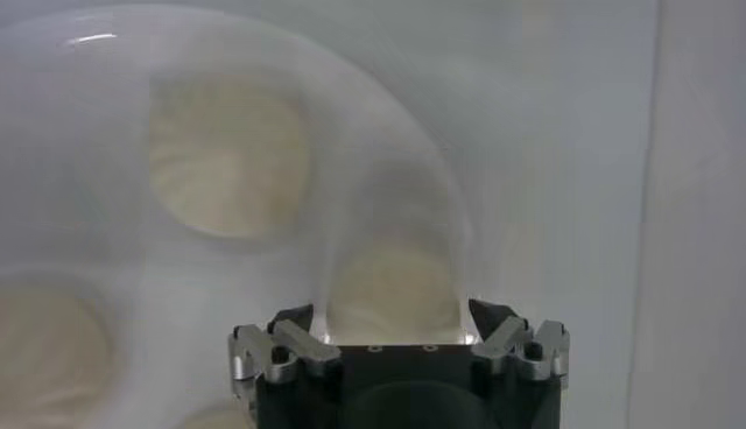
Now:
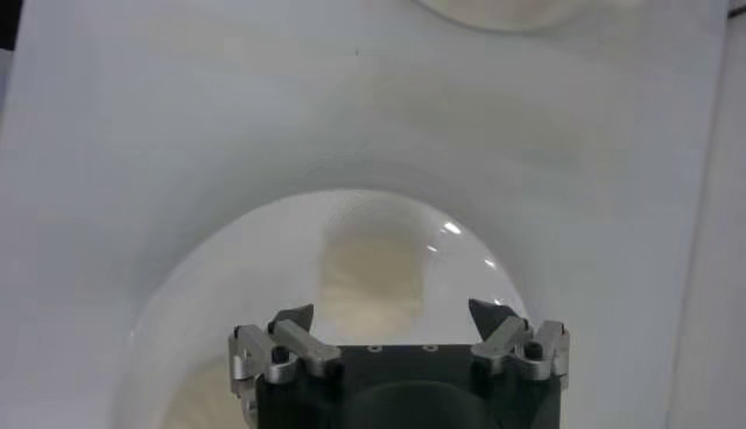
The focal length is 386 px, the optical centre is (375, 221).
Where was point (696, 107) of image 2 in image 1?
out of view
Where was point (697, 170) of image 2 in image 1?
[649, 23]
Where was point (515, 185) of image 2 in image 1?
[432, 28]
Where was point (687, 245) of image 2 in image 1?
[643, 113]
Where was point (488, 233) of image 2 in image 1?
[401, 91]
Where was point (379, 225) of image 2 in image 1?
[236, 68]
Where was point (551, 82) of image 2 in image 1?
out of view
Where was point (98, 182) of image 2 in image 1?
out of view
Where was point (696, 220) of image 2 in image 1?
[651, 84]
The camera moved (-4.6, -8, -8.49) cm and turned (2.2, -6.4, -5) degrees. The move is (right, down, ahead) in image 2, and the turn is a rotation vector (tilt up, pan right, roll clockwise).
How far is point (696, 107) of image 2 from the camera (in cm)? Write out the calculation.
Match in image 1: out of view, so can't triangulate
Estimated depth: about 37.7 cm
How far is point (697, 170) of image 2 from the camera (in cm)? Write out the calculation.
Match in image 1: (649, 23)
Lens distortion: small
With the camera's turn undone = (649, 23) rotated by (-2.2, 6.4, 5) degrees = (731, 52)
Parallax in y = 52 - 170 = -118 px
Pixels from centre = 52 - 221 = -169 px
Depth = (focal length * move down - pixels from centre * move ahead) / parallax = (386 * (-8) - (-169) * (-8.49)) / (-118) = (-3088 - 1434.81) / (-118) = -4522.81 / (-118) = 38.3 cm
